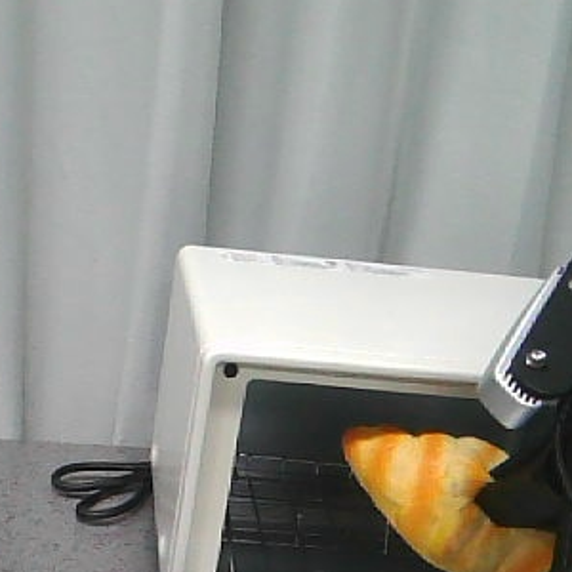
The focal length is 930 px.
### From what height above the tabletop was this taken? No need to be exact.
0.37 meters

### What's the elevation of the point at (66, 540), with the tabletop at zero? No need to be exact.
0.00 meters

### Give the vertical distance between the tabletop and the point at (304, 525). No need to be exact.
0.03 meters

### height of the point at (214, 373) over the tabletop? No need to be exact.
0.19 meters

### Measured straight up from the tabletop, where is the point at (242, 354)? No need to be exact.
0.20 meters

